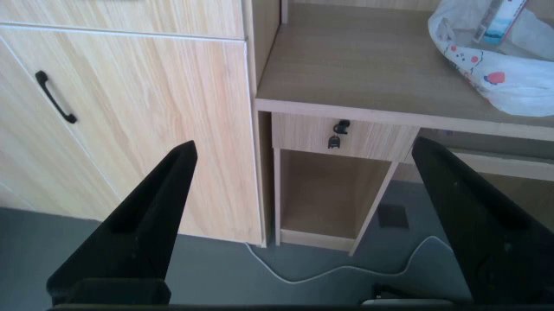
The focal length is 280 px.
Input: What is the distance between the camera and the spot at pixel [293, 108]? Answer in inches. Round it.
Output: 21 in
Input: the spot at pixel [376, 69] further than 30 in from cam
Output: no
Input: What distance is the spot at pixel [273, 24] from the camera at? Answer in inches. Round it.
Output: 24 in
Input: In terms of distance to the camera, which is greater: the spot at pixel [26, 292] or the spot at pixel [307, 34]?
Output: the spot at pixel [26, 292]
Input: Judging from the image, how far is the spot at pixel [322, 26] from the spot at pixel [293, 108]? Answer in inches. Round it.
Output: 13 in
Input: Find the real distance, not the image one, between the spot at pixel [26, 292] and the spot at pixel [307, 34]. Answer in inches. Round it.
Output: 48 in
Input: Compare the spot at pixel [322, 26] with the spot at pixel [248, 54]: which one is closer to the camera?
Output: the spot at pixel [248, 54]
